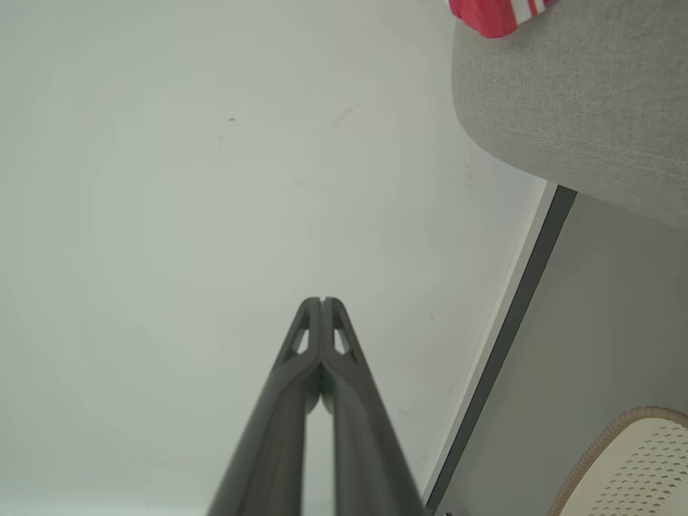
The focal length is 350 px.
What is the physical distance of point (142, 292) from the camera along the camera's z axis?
0.626 meters

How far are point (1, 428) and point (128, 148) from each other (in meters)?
0.747

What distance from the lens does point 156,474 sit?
2.716ft

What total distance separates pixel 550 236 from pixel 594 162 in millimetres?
492

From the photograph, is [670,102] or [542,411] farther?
[542,411]

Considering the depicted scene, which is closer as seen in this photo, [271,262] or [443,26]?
[443,26]

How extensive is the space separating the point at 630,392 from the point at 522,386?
0.790 feet

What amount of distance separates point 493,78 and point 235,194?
41.0 centimetres

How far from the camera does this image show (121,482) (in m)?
0.825

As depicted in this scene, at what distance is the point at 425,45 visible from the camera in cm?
52.9

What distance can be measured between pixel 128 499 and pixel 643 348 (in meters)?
1.207

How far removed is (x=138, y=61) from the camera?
487 mm

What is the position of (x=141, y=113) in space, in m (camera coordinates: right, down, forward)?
(-0.303, -0.215, 0.513)

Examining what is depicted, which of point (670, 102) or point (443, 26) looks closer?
point (670, 102)

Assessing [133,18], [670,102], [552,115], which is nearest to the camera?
[670,102]

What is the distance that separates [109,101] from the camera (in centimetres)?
50.1

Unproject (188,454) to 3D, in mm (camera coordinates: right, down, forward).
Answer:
(-395, 495, 812)

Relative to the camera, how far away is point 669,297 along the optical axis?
0.474 m

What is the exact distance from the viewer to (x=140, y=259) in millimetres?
601

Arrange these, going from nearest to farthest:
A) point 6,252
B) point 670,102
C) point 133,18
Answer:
point 670,102
point 133,18
point 6,252

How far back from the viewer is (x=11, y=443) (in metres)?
0.728

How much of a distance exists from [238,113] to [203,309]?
36.0 centimetres

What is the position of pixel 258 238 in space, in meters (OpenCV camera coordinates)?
(-0.155, -0.035, 0.614)
